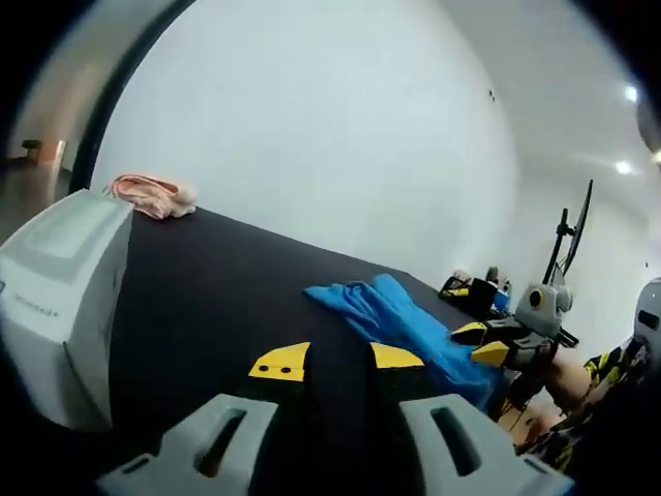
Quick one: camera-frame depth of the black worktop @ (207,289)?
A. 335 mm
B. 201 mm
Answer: B
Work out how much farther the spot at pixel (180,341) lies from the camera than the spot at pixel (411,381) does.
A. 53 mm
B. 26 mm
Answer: A
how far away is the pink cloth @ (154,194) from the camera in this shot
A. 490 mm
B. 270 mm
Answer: B
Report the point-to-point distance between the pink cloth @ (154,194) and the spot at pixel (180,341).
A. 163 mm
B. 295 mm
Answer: B
